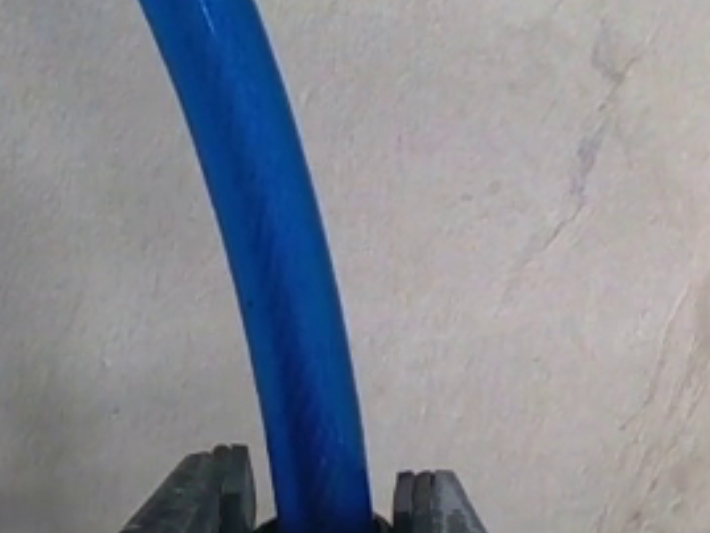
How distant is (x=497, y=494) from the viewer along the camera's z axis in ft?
0.837

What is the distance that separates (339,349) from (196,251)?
7.1cm

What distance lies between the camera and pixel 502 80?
238mm

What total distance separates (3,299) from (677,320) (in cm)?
17.0

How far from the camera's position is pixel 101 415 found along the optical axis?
196mm

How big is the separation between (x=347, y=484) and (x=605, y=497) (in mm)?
157

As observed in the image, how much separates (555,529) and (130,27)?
15.5 centimetres

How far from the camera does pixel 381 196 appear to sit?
8.80 inches

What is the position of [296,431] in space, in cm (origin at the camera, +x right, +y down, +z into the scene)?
(-0.7, 2.0, 13.5)

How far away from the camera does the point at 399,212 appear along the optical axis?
22.7 cm

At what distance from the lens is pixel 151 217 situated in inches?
7.71

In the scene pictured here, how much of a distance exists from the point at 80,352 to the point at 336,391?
71mm

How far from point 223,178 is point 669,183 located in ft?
0.553

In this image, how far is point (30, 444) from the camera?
0.620 feet

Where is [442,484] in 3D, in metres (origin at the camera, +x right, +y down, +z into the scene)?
(0.010, 0.026, 0.135)

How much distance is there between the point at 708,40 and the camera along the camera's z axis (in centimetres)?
27.4

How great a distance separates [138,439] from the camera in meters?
0.200

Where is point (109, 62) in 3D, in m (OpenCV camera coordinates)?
(-0.040, -0.033, 0.188)
